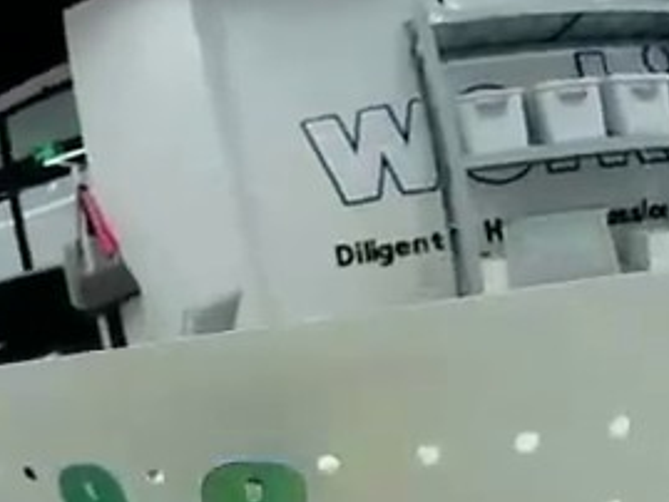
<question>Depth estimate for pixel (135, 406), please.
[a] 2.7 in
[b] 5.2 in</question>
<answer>b</answer>
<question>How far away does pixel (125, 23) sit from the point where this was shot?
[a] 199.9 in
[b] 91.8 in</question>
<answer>b</answer>
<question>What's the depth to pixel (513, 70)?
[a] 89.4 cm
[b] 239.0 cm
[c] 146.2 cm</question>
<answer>b</answer>
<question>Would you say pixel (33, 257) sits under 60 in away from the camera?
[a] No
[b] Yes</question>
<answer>a</answer>
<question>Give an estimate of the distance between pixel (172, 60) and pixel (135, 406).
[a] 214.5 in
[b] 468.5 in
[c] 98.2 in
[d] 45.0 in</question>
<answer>c</answer>
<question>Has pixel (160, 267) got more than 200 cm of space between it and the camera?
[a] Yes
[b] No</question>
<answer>a</answer>
